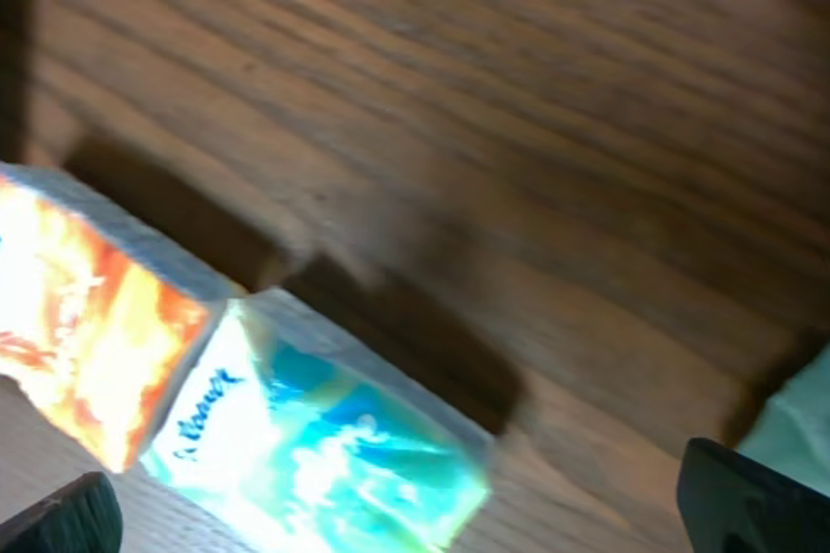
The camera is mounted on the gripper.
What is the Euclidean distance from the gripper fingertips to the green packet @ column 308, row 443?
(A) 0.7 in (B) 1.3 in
B
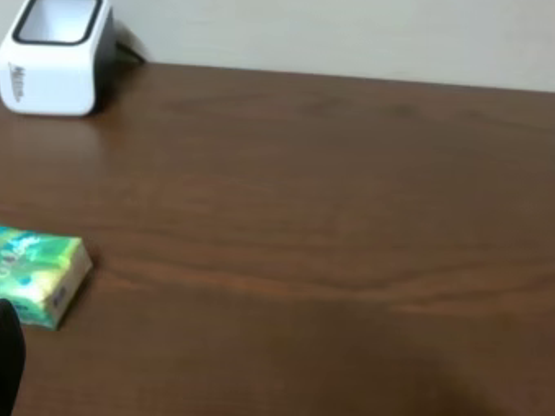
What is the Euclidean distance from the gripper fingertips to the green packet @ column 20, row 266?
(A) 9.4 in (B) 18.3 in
A
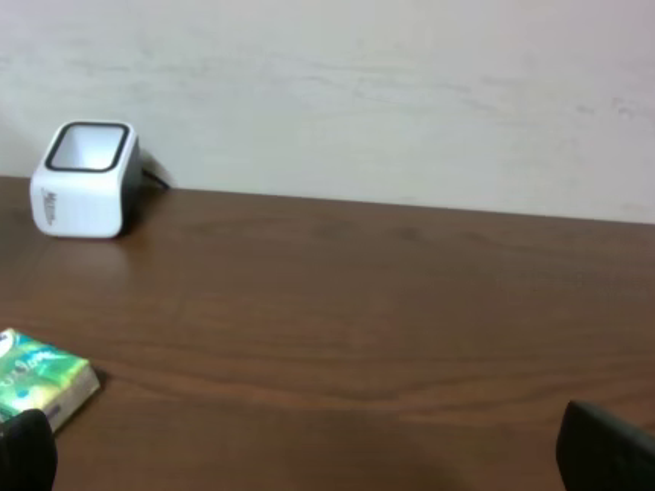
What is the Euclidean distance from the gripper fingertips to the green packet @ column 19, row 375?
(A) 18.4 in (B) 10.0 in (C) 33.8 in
B
